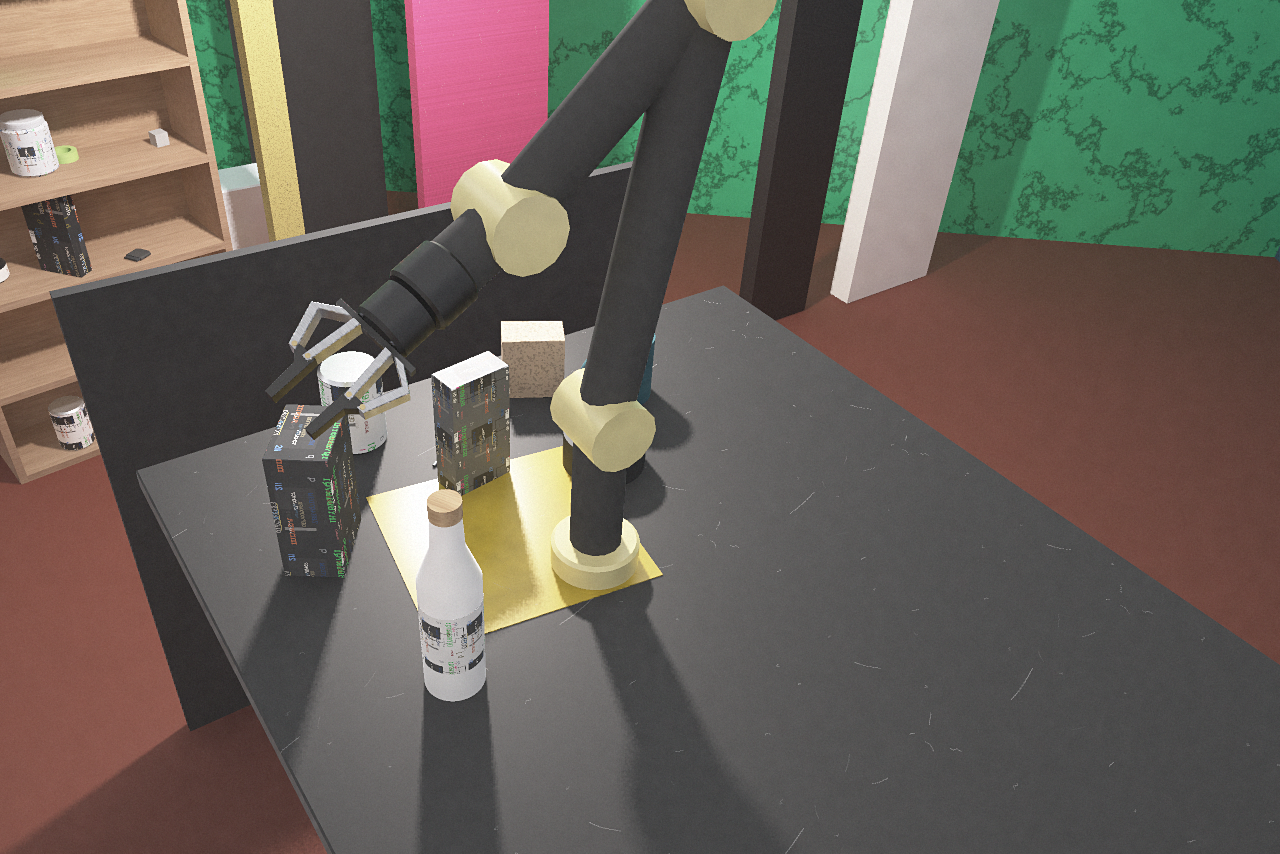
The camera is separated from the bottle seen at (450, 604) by 0.91 metres.
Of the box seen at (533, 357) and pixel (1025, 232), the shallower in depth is the box seen at (533, 357).
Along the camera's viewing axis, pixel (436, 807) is 0.90 metres out.
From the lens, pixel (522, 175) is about 0.86 metres away.
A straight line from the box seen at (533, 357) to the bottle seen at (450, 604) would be 0.51 metres long.
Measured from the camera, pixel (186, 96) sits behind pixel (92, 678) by 0.29 metres.
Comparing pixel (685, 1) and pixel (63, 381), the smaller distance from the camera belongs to pixel (685, 1).
